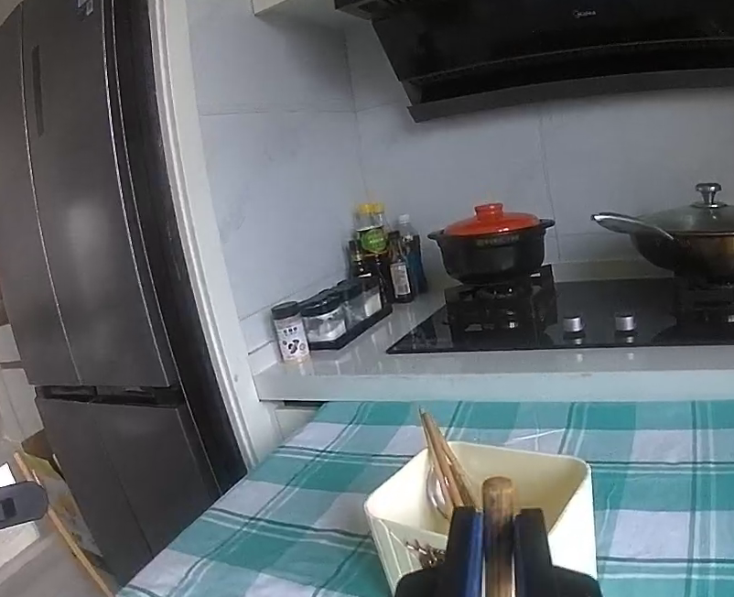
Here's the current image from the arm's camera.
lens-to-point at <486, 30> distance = 107.7 centimetres
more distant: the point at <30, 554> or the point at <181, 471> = the point at <30, 554>
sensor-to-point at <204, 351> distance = 102.2 centimetres
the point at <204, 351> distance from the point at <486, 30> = 84.8 centimetres
